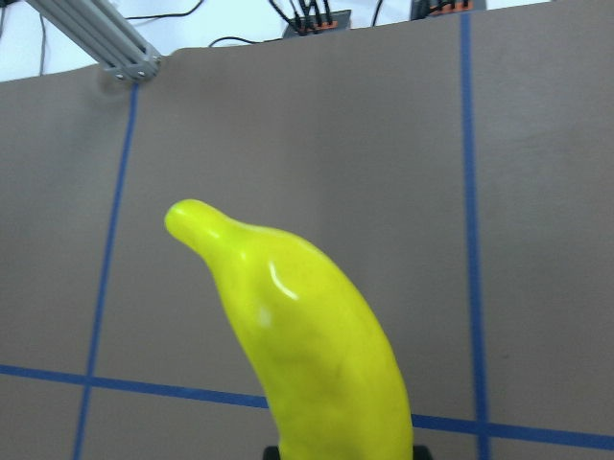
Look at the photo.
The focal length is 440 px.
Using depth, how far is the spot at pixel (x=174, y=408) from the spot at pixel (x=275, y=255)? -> 15.3 inches
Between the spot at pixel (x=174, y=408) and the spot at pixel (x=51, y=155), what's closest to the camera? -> the spot at pixel (x=174, y=408)
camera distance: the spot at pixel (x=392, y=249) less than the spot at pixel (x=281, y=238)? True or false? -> false
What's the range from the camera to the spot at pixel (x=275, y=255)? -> 4.9 inches
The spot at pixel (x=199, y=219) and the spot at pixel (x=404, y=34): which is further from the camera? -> the spot at pixel (x=404, y=34)
